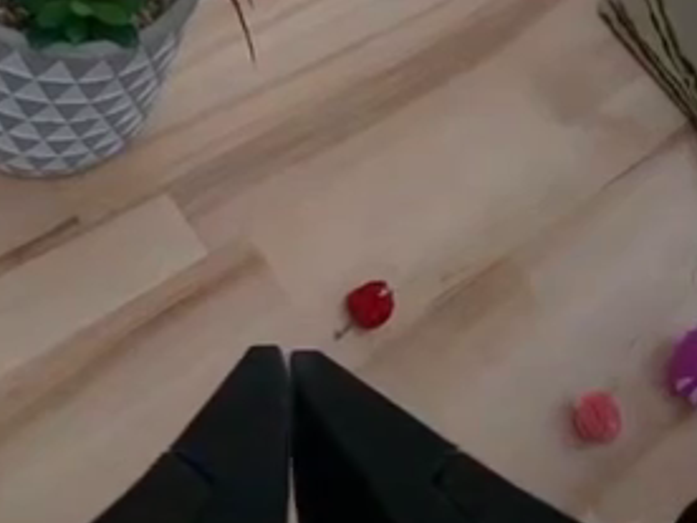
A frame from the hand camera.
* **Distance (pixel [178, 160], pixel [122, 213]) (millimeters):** 47
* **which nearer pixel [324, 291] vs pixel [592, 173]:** pixel [324, 291]
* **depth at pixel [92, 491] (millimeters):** 373
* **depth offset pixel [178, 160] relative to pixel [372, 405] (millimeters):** 360
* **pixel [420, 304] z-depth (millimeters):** 484
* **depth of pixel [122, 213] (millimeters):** 425
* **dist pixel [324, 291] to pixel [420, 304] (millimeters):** 60
